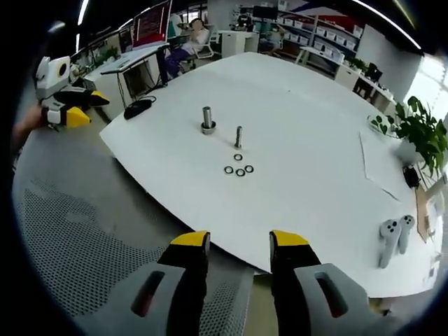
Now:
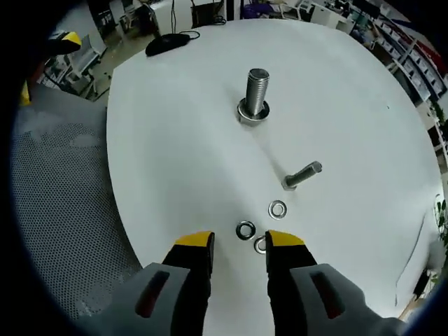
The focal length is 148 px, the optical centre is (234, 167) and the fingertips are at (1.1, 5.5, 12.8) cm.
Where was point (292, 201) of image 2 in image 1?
[243, 152]
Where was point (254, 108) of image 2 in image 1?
[209, 125]
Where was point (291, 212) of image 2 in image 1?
[245, 156]
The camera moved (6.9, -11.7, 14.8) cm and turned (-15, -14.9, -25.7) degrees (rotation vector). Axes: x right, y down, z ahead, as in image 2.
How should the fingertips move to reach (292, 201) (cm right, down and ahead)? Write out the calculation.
In image 1: (243, 152)
Lens distortion: small
Without the rotation = (243, 152) rotated by (15, 14.9, 25.7) degrees = (300, 125)
Shift in y = 125 - 201 = -76 px
Pixels from centre = 125 - 167 = -42 px
Depth = (focal length * move down - pixels from centre * move ahead) / shift = (148 * (-11.7) - (-42) * 14.8) / (-76) = (-1731.6 - (-621.6)) / (-76) = -1110 / (-76) = 14.6 cm
Right of the camera: about 6.2 cm
Down from the camera: about 3.7 cm
From the fingertips = (right, down, depth) - fingertips = (6.2, 3.7, 14.6) - (1.1, 5.5, 12.8) = (5.1, -1.8, 1.8) cm
Would closing now pinch that exact spot? no
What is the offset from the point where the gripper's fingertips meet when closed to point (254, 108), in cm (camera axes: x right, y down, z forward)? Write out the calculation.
In image 1: (209, 125)
Lens distortion: small
Without the rotation = (209, 125) rotated by (15, 14.9, 25.7) degrees = (279, 80)
Shift in y = 80 - 108 = -28 px
Pixels from centre = 80 - 167 = -87 px
Depth = (focal length * move down - pixels from centre * move ahead) / shift = (148 * (-11.7) - (-87) * 14.8) / (-28) = (-1731.6 - (-1287.6)) / (-28) = -444 / (-28) = 15.9 cm
Right of the camera: about 2.3 cm
Down from the camera: about -6.7 cm
From the fingertips = (right, down, depth) - fingertips = (2.3, -6.7, 15.9) - (1.1, 5.5, 12.8) = (1.2, -12.2, 3.1) cm
Would closing now pinch that exact spot? no
